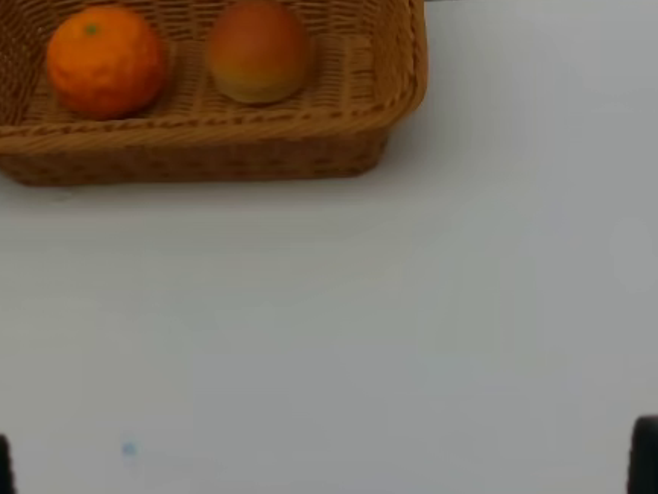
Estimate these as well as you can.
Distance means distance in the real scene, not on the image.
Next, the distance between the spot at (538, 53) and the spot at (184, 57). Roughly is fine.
Just about 0.24 m.
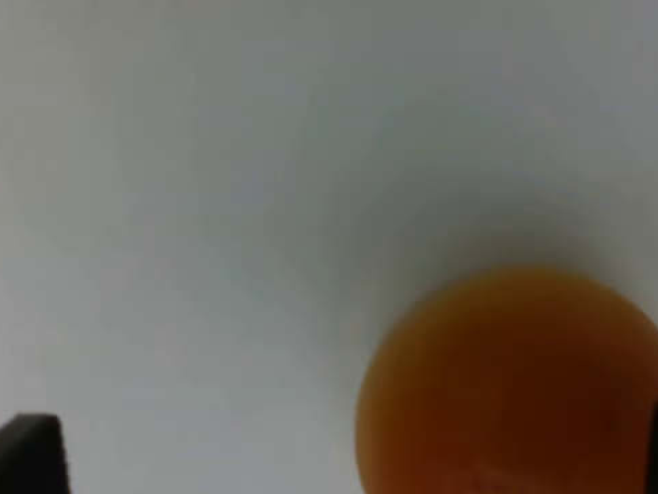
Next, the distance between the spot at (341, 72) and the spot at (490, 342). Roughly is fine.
Just about 0.07 m.
